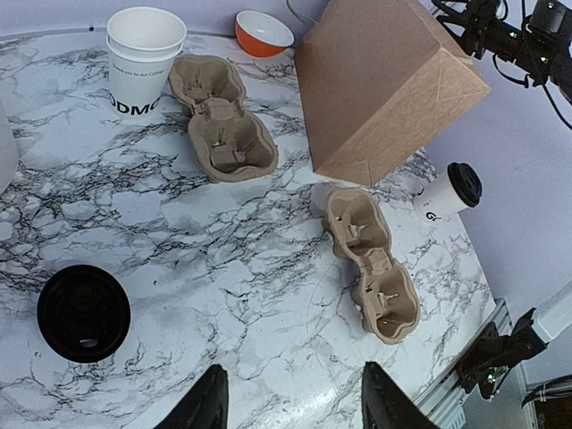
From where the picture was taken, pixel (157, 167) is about 13.1 inches away.
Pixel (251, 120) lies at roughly 14.8 inches from the camera.
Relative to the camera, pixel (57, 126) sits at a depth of 11.1 inches.
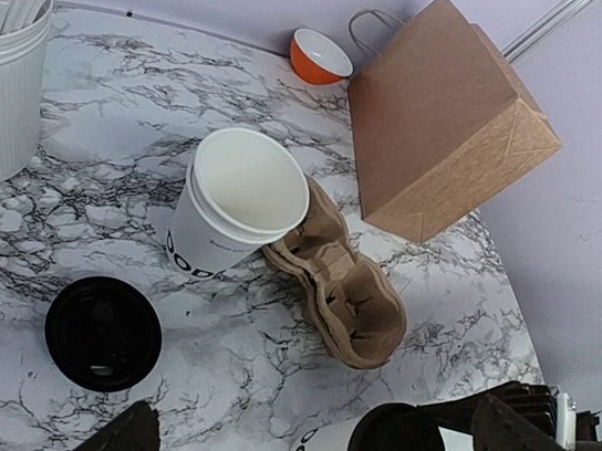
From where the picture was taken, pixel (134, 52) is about 16.5 inches away.
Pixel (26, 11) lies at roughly 6.8 inches from the camera.
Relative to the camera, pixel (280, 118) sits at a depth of 20.3 inches.
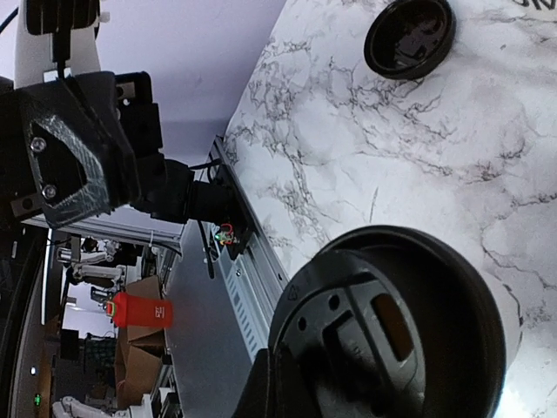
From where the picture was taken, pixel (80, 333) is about 108.6 inches away.
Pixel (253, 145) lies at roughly 18.2 inches from the camera.
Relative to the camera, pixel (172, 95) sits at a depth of 22.2 inches.
